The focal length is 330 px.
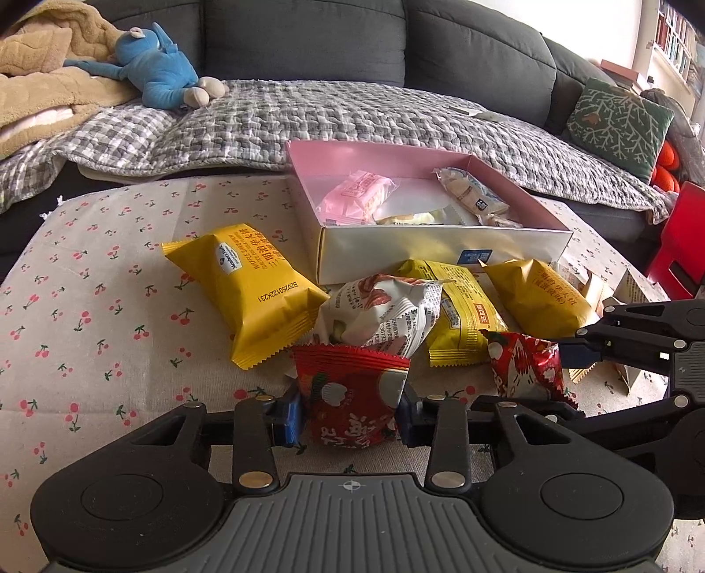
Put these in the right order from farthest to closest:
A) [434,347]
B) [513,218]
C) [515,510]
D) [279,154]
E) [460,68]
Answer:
[460,68]
[279,154]
[513,218]
[434,347]
[515,510]

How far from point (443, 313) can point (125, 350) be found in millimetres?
199

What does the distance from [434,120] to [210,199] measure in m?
0.341

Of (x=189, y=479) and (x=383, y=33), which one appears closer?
(x=189, y=479)

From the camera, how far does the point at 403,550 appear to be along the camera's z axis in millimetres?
43

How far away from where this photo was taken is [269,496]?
55mm

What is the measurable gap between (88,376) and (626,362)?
0.312 meters

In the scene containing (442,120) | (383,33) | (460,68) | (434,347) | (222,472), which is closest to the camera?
(222,472)

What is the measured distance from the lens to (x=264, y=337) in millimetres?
169

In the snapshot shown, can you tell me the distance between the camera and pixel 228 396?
0.164m

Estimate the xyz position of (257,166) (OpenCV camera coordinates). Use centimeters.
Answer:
(-11.2, -16.3, 35.1)

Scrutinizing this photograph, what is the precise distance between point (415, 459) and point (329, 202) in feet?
0.707

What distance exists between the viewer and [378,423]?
0.399ft

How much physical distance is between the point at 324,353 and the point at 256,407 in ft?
0.124

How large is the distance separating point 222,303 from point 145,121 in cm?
44.4

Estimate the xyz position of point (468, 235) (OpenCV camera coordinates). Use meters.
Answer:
(0.087, -0.053, 0.234)

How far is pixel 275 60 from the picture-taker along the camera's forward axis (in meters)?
0.646

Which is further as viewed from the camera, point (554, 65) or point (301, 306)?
point (554, 65)

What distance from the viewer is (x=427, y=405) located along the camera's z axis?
0.351 ft

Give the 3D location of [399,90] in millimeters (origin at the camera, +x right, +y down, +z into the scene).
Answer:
(117, -542, 699)

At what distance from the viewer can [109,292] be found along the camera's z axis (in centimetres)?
19.9

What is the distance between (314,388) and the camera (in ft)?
0.402

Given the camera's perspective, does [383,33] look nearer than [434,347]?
No
